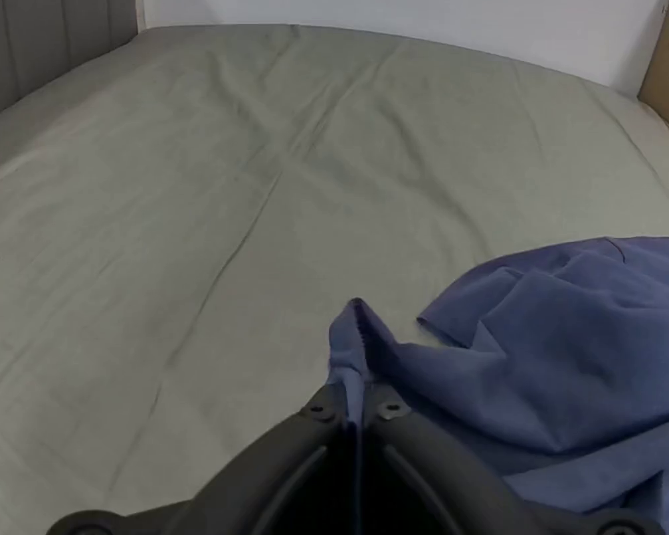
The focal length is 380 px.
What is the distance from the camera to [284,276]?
251 millimetres

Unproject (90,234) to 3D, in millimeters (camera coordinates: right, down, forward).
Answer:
(-197, -23, 265)

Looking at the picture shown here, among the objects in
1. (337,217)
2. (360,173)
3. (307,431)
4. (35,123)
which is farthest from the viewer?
(35,123)

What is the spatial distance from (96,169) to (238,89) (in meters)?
0.239

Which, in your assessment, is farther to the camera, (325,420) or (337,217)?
(337,217)

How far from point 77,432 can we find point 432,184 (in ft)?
1.099

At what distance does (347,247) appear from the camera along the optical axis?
0.896 ft

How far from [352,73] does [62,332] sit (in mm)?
546

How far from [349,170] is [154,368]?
0.241 m

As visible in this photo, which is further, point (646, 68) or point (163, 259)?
point (646, 68)

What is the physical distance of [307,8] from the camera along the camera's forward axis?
2.693 ft

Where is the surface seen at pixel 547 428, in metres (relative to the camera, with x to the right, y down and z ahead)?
(0.106, 0.085, 0.162)

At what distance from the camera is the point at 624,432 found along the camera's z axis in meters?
0.150

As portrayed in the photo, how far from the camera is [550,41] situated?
0.801 meters

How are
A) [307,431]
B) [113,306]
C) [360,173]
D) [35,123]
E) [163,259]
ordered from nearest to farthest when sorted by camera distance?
[307,431] < [113,306] < [163,259] < [360,173] < [35,123]

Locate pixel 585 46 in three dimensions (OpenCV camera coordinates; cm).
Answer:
(71.2, -61.4, 78.7)

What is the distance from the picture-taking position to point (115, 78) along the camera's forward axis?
526 mm

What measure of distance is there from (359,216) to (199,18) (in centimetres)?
92.8

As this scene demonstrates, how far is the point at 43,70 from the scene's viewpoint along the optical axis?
528 mm

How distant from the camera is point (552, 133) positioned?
473mm

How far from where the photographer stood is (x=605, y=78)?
84.0 centimetres

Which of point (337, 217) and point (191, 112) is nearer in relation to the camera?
point (337, 217)

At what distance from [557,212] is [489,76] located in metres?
0.468
